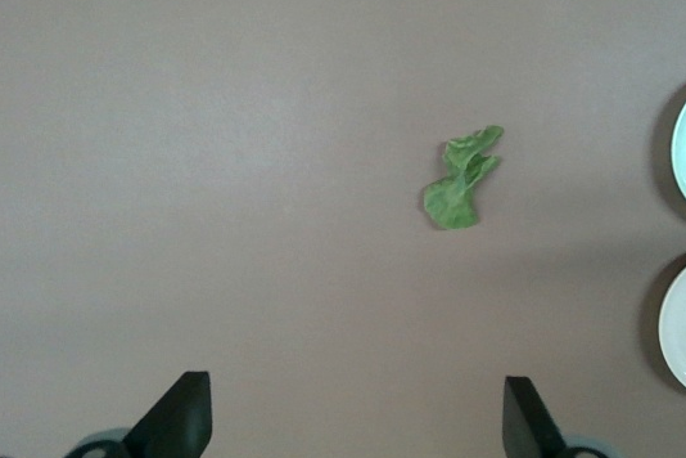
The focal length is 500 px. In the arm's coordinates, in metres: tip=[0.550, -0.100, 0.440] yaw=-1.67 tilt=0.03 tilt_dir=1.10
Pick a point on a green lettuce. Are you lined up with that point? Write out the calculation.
Green lettuce: at (450, 197)
Where the gripper would land: (393, 236)
Error right in the image ≈ 0.067 m
Error up in the image ≈ 0.047 m
Image right, in the arm's axes = (cos(yaw), sin(yaw)) = (cos(-1.67), sin(-1.67)) = (-0.099, -0.995)
Image up, in the arm's axes = (-sin(yaw), cos(yaw)) = (0.995, -0.099)
Move = error right × image right + error up × image up = 0.067 × (-0.099, -0.995) + 0.047 × (0.995, -0.099) = (0.040, -0.071) m
Target = tip + move = (0.550, -0.100) + (0.040, -0.071) = (0.590, -0.171) m
Length of the move = √(0.040² + (-0.071)²) = 0.081 m
Lined up (within 0.02 m)? 0.081 ≥ 0.02, so no
